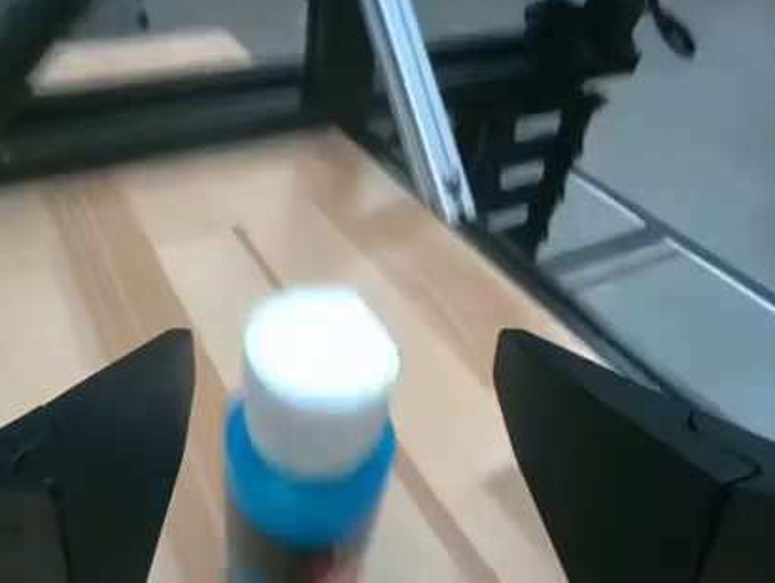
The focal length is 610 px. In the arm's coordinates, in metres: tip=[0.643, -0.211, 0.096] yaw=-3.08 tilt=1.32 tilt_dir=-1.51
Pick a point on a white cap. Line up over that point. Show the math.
White cap: at (320, 356)
Going straight down, the gripper lands at: (357, 355)
Offset right in the image: about -0.006 m
Offset up in the image: about -0.007 m
Image right, in the arm's axes = (cos(yaw), sin(yaw)) = (cos(-3.08), sin(-3.08)) = (-0.998, -0.062)
Image up, in the arm's axes = (-sin(yaw), cos(yaw)) = (0.062, -0.998)
Move = offset right * image right + offset up * image up = -0.006 * (-0.998, -0.062) + (-0.007) * (0.062, -0.998) = (0.006, 0.007) m
Target = tip + move = (0.643, -0.211) + (0.006, 0.007) = (0.649, -0.204) m
Length of the move = sqrt(0.006^2 + 0.007^2) = 0.009 m
Lined up already (within 0.02 m)? 0.009 < 0.02, so yes
